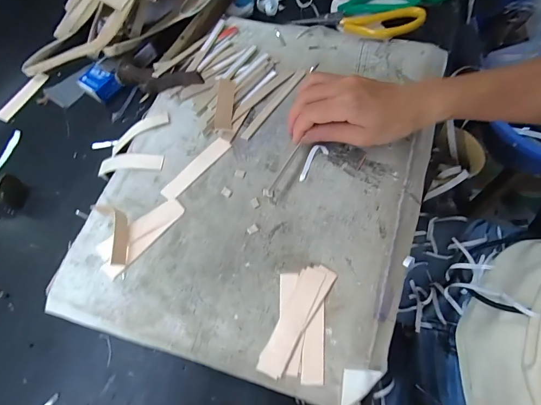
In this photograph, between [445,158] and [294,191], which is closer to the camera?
[294,191]

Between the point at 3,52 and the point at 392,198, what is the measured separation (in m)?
0.546

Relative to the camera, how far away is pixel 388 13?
440mm

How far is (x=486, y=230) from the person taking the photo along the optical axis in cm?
42.0

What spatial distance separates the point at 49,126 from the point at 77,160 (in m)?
0.072

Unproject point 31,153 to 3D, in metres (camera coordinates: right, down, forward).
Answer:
(-0.300, -0.061, 0.412)

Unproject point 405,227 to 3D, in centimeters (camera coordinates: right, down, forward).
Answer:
(12.9, 2.4, 31.8)

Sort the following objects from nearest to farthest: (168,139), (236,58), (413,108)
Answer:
(413,108), (168,139), (236,58)

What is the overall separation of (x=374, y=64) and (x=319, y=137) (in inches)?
5.32

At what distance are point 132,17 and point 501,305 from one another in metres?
0.573

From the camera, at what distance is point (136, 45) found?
440 mm

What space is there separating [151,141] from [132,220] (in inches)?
3.76

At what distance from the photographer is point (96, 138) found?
41.6 centimetres

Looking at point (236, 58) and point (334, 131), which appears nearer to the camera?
point (334, 131)

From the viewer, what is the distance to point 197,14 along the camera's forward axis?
0.438 meters

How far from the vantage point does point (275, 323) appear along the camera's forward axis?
0.929 feet

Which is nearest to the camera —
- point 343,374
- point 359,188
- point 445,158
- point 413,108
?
point 343,374

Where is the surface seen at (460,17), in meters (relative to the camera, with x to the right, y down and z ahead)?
(0.254, -0.248, 0.448)

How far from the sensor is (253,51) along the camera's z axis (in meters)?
0.416

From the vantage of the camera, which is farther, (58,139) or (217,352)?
(58,139)

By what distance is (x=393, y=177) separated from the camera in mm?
330

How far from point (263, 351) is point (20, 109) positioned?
457 mm

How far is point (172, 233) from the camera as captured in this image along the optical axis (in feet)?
1.067
